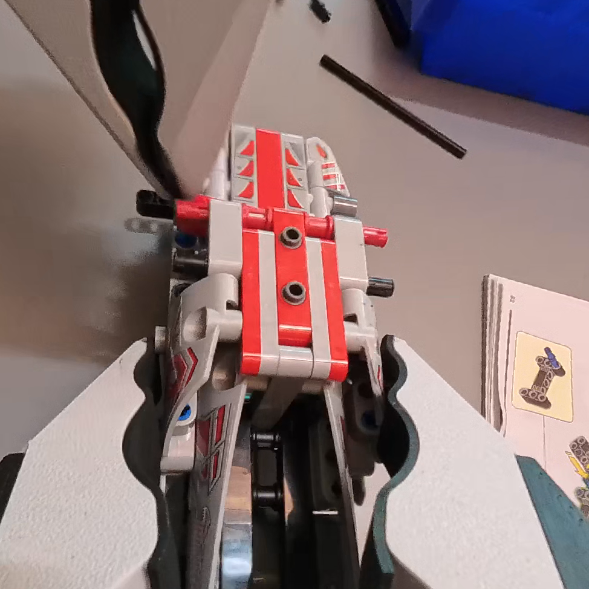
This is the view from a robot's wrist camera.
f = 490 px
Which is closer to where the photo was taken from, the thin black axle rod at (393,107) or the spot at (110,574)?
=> The nearer one is the spot at (110,574).
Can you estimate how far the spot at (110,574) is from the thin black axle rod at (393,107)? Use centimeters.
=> Estimated: 28.1 centimeters.
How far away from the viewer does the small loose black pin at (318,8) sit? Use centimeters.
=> Depth: 31.7 centimeters.
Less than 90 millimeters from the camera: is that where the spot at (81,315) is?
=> Nope.
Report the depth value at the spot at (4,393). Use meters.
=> Roughly 0.173 meters.
